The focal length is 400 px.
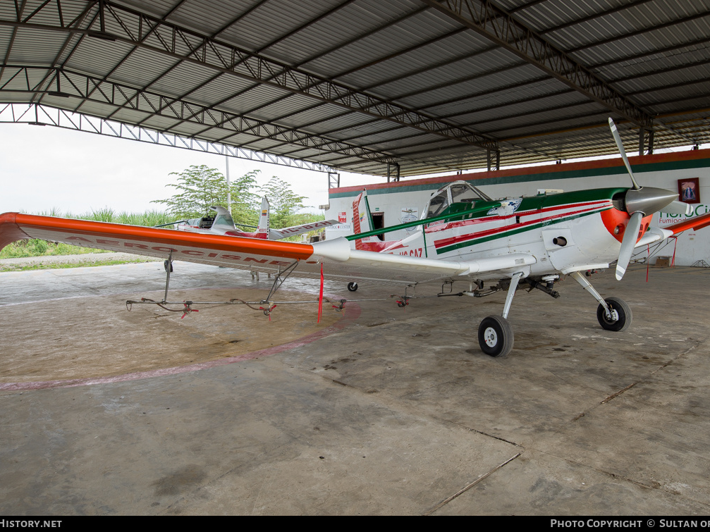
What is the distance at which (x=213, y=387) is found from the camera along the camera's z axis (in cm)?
442

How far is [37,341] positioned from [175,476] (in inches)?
218

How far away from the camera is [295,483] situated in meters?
2.60

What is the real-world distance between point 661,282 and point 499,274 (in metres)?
9.74

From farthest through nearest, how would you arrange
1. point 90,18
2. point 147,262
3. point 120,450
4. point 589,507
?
point 147,262, point 90,18, point 120,450, point 589,507

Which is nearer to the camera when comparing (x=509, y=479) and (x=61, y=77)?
(x=509, y=479)

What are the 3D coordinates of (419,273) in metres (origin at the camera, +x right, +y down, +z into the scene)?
(0.88, 0.10, 5.41)

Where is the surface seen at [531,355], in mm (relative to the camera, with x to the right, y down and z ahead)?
(2374, 1199, 5309)

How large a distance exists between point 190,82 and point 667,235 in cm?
1777

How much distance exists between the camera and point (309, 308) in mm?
9239

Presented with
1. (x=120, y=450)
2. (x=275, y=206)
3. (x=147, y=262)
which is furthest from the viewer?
(x=275, y=206)

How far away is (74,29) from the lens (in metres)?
11.4

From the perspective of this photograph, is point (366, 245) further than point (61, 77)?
No

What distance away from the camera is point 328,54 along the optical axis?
14.0 metres

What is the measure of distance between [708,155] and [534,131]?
760cm

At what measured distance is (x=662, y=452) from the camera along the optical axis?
2.89 meters

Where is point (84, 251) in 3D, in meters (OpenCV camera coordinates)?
(-20.37, -1.12, 30.47)

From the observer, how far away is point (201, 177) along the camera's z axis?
112ft

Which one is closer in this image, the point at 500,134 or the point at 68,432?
the point at 68,432

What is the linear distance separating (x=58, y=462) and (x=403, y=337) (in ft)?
14.9

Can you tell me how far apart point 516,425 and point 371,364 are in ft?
6.82

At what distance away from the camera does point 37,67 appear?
15727 millimetres

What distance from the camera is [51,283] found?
13.5 meters
